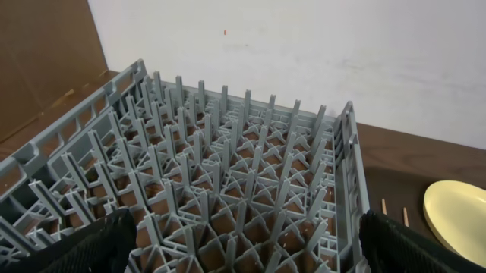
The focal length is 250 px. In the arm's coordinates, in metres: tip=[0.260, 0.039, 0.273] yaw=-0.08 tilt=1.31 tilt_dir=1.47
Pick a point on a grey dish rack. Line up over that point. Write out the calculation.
Grey dish rack: at (220, 174)
Where the gripper would land: below the image
Gap right in the image ≈ -0.017 m
Gap up in the image ≈ 0.224 m
Image right, in the arm's axes = (cos(yaw), sin(yaw)) = (cos(-0.08), sin(-0.08)) = (0.997, -0.080)
Image up, in the arm's axes = (-sin(yaw), cos(yaw)) = (0.080, 0.997)
Move = gap right · image right + gap up · image up = -0.017 · (0.997, -0.080) + 0.224 · (0.080, 0.997) = (0.001, 0.225) m
Goal = tip + move = (0.260, 0.039) + (0.001, 0.225) = (0.261, 0.264) m
Length of the move = √(0.001² + 0.225²) = 0.225 m
Lined up before the move (within 0.02 m)? 0.225 ≥ 0.02, so no
